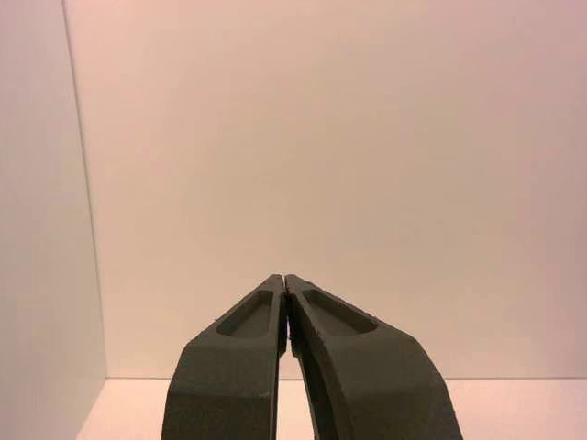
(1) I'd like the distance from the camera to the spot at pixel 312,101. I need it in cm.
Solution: 57.0
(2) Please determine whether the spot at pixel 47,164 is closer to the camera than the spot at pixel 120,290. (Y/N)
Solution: Y
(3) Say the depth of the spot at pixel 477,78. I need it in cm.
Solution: 57.4
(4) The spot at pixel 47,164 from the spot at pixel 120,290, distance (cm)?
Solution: 24.1
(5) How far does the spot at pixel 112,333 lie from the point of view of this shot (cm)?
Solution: 66.1
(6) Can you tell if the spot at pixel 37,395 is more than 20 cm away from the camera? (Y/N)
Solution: Y
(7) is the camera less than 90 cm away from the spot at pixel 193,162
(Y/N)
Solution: Y
